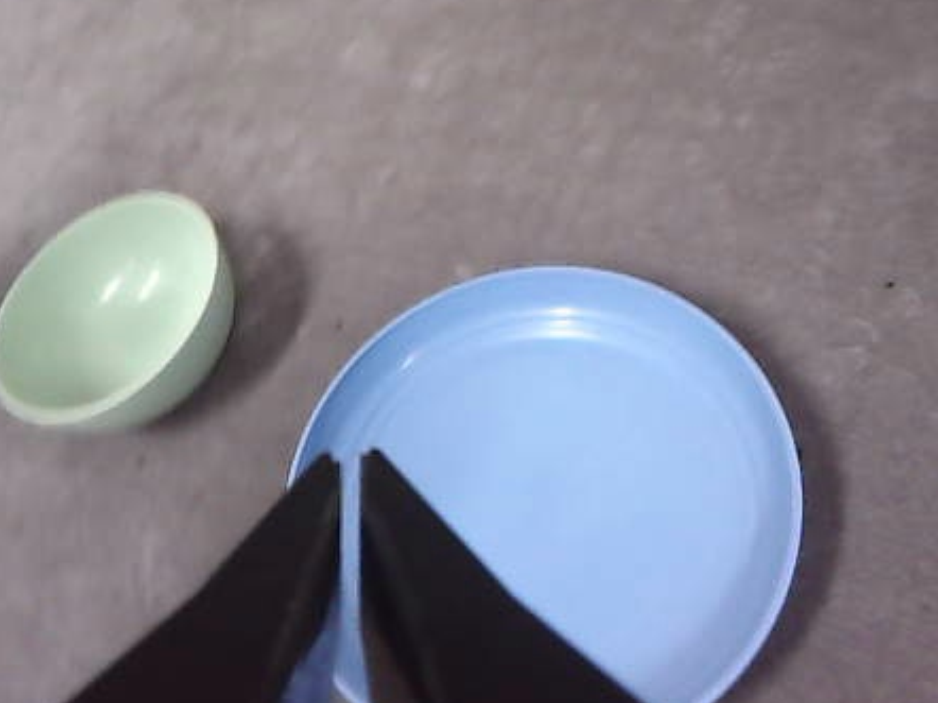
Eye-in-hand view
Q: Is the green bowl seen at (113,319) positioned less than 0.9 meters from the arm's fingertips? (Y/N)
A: Y
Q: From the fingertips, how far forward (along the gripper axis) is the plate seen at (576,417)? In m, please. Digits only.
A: 0.239
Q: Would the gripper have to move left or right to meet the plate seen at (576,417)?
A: right
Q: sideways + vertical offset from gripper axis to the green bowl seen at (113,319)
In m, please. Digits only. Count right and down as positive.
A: (-0.133, 0.162)
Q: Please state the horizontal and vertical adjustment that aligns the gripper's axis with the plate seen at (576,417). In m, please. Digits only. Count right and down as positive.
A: (0.094, 0.133)
